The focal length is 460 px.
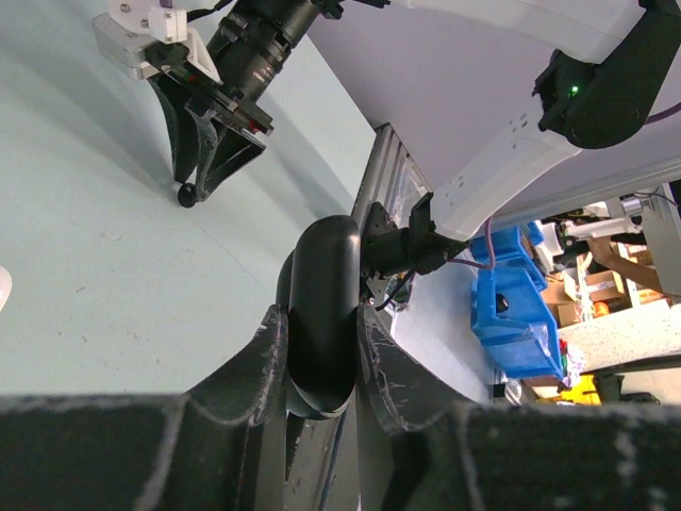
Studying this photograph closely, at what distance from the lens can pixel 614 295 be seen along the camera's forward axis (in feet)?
13.48

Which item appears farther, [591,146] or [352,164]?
[352,164]

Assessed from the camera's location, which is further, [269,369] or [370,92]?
[370,92]

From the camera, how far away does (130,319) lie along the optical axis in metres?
0.37

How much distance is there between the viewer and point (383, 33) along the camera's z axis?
0.76 m

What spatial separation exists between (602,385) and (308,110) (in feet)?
13.38

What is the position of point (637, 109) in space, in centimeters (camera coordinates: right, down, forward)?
(24.5, -12.1, 37.7)

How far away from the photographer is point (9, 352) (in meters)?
0.30

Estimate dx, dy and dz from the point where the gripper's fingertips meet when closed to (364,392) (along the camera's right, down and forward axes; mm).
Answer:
(8, 5, -69)

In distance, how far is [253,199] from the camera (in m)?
0.53

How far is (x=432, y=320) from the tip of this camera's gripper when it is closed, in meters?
0.69

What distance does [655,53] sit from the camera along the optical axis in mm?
340

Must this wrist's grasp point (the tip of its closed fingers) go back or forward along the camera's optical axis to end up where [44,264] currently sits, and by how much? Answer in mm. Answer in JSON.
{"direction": "forward", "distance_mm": 178}

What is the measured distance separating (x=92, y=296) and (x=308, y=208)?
1.026 ft

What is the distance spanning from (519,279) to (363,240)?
456 millimetres

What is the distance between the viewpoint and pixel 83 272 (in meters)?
0.35

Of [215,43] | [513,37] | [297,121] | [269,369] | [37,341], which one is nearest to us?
[269,369]

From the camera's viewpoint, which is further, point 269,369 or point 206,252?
point 206,252

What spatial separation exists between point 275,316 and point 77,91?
36.5 centimetres

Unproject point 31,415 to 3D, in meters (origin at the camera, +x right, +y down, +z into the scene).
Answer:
(-0.023, 0.012, 0.034)

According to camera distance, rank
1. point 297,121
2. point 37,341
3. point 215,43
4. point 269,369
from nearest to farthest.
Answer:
1. point 269,369
2. point 37,341
3. point 215,43
4. point 297,121

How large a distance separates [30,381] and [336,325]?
0.28 m

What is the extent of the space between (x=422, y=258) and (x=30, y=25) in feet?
1.57

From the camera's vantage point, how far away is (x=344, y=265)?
0.475 feet

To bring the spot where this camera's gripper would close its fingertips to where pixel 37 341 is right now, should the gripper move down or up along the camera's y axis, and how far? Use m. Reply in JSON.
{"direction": "down", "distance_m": 0.040}

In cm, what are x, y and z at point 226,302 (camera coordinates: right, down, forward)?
(-11.4, 4.7, 45.4)

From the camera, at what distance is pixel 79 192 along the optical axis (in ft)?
1.19
